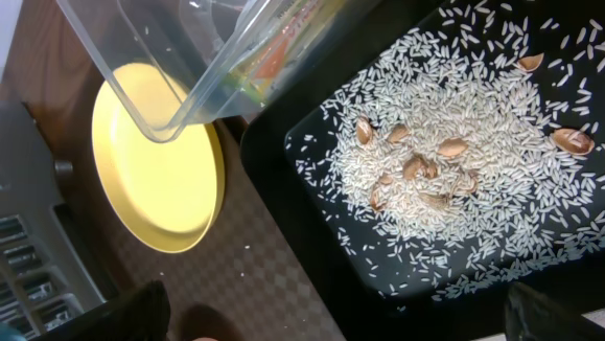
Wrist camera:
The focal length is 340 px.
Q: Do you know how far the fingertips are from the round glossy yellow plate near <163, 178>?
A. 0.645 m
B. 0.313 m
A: B. 0.313 m
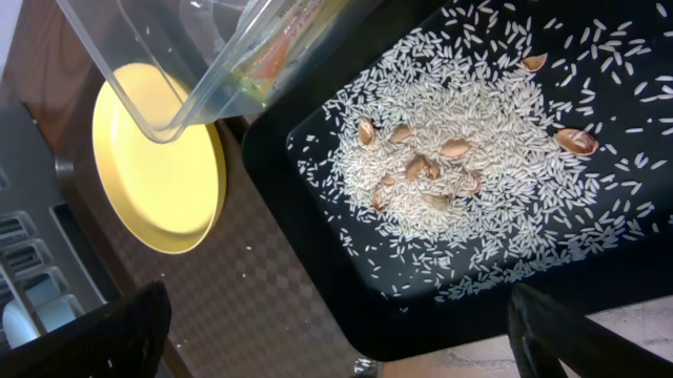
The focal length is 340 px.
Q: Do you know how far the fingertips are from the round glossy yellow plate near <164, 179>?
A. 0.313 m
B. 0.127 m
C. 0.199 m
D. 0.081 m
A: A. 0.313 m
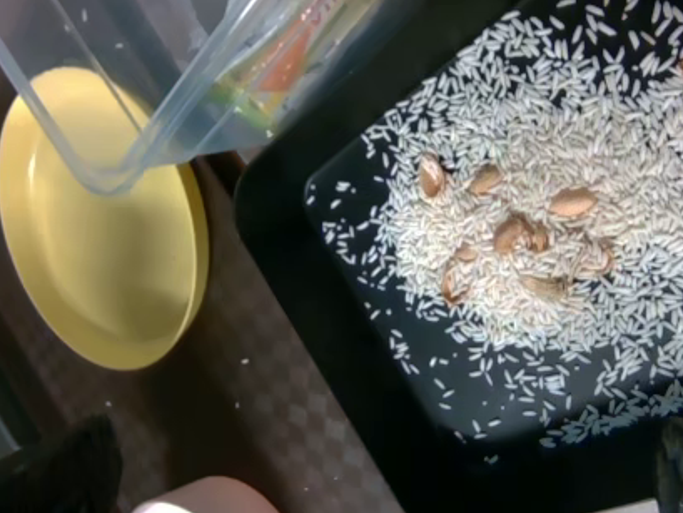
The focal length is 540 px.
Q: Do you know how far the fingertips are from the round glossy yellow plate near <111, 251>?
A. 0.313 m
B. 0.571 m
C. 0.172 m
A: A. 0.313 m
